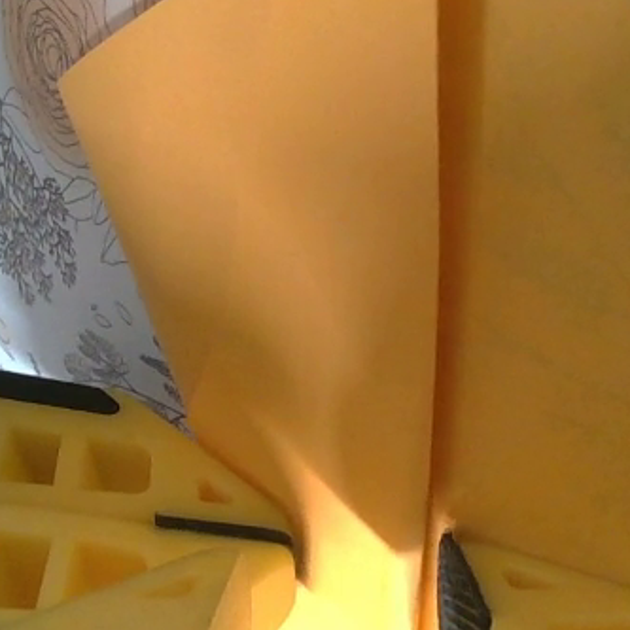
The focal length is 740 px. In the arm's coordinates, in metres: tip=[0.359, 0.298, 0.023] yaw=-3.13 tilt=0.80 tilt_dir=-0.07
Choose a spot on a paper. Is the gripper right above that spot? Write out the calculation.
Paper: pixel (256, 118)
Where the gripper would land: (391, 547)
Offset right in the image ≈ -0.022 m
Offset up in the image ≈ 0.054 m
Image right, in the arm's axes = (cos(yaw), sin(yaw)) = (cos(-3.13), sin(-3.13)) = (-1.000, -0.012)
Image up, in the arm's axes = (-sin(yaw), cos(yaw)) = (0.012, -1.000)
Move = offset right × image right + offset up × image up = -0.022 × (-1.000, -0.012) + 0.054 × (0.012, -1.000) = (0.023, -0.054) m
Target = tip + move = (0.359, 0.298) + (0.023, -0.054) = (0.382, 0.244) m
Length of the move = √(0.023² + (-0.054)²) = 0.059 m
Lined up (within 0.02 m)? 0.059 ≥ 0.02, so no
